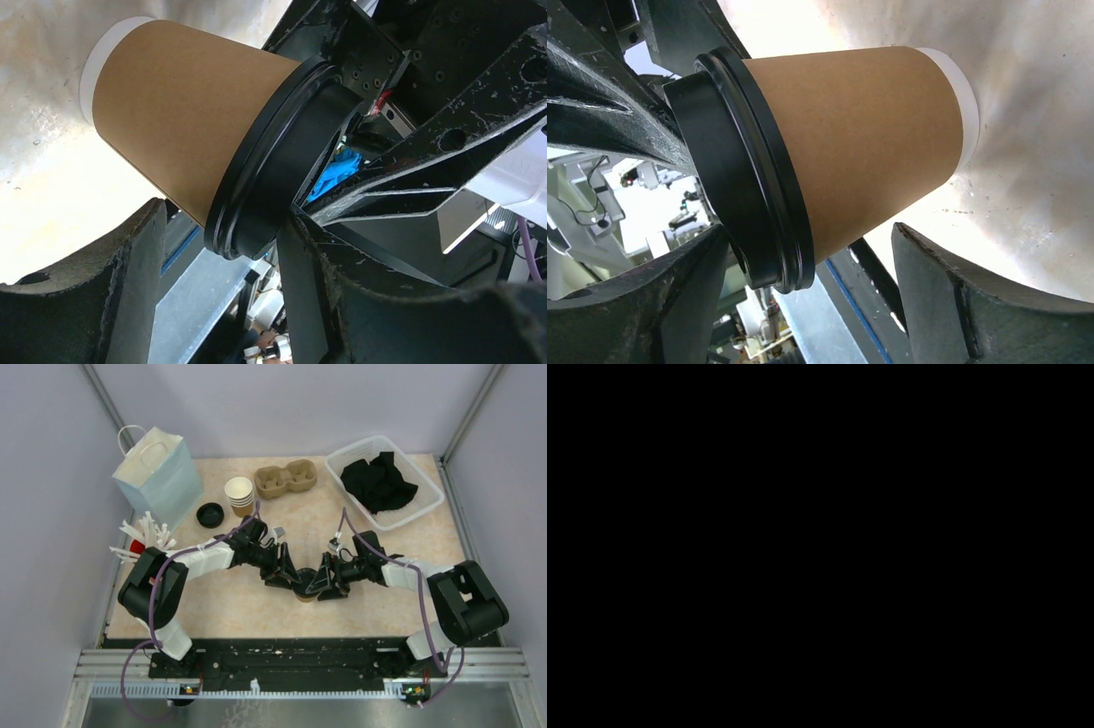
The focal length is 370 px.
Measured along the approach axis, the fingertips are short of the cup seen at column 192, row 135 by 0.3 inches.
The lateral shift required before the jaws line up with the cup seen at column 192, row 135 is 0.4 inches to the left.
